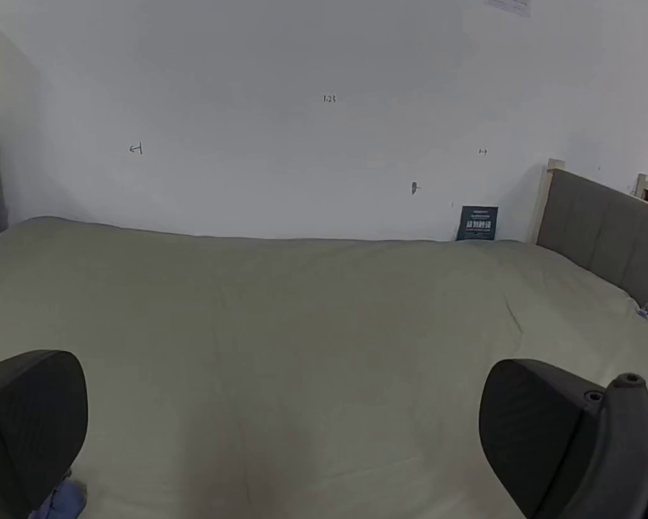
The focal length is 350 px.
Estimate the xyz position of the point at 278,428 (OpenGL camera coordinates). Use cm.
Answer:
(-6.2, -25.6, -49.8)

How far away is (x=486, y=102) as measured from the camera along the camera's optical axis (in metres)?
1.125

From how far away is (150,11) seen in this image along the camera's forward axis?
0.825m

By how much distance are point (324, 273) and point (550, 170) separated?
3.359 feet

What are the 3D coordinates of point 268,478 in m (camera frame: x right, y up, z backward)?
(-0.065, -0.295, -0.419)

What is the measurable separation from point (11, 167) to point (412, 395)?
148.5cm

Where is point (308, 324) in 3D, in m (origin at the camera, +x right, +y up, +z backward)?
(-0.032, -0.137, -0.742)

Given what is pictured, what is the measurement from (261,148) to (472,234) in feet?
2.879

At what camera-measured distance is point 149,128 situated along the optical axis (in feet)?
3.270

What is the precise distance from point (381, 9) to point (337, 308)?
0.928 m

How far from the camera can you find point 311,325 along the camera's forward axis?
743 millimetres

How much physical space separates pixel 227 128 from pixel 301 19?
1.402 ft

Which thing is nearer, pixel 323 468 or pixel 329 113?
pixel 323 468

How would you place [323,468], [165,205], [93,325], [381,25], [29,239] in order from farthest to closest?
1. [165,205]
2. [381,25]
3. [29,239]
4. [93,325]
5. [323,468]

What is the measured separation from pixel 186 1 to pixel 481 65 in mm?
1040

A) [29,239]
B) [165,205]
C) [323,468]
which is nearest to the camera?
[323,468]

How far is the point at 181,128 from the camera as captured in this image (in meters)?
1.014

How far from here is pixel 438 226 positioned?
1.310m

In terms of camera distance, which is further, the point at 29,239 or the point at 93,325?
the point at 29,239

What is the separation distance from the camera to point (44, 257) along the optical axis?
2.565 ft

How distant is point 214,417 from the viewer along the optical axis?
1.620 feet

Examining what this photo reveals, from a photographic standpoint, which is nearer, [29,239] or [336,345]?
[336,345]

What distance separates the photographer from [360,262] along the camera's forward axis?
1.038 meters
